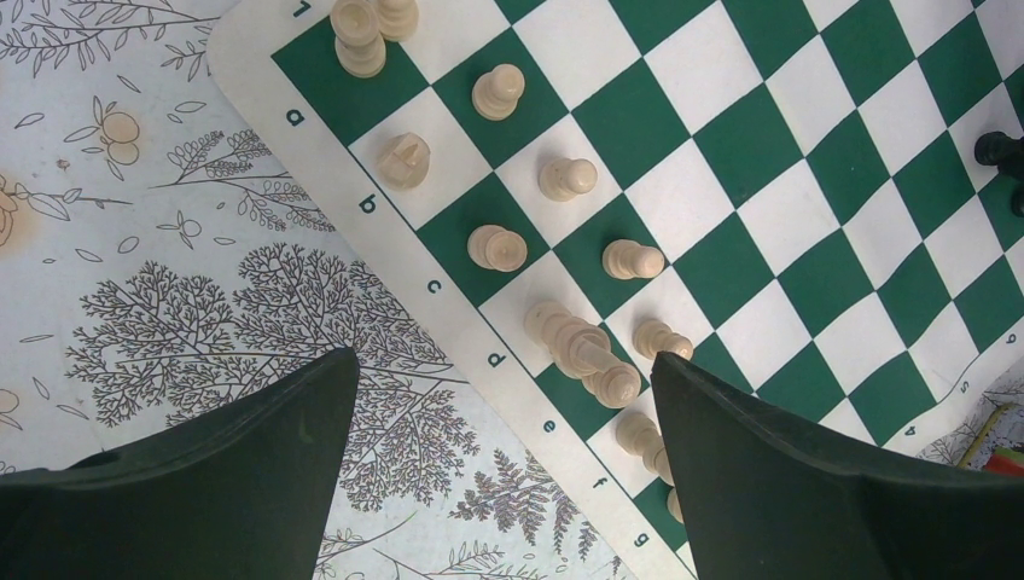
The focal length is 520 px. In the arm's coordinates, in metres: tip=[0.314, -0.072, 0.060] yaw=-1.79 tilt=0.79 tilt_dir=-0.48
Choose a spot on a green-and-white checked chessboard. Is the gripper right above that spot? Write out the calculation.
Green-and-white checked chessboard: pixel (777, 121)
Spot straight below the gripper: (475, 328)
Offset right in the picture ≈ 0.129 m
Offset up in the picture ≈ 0.084 m
Picture right, in the arm's axes = (cos(yaw), sin(yaw)) = (cos(-1.79), sin(-1.79)) = (-0.217, -0.976)
Picture up, in the arm's axes = (-sin(yaw), cos(yaw)) = (0.976, -0.217)
Move = offset right × picture right + offset up × picture up = 0.129 × (-0.217, -0.976) + 0.084 × (0.976, -0.217) = (0.054, -0.144) m
New position = tip + move = (0.314, -0.072) + (0.054, -0.144) = (0.368, -0.216) m
Length of the move = √(0.054² + (-0.144)²) = 0.154 m
Lined up (within 0.02 m)? 0.154 ≥ 0.02, so no
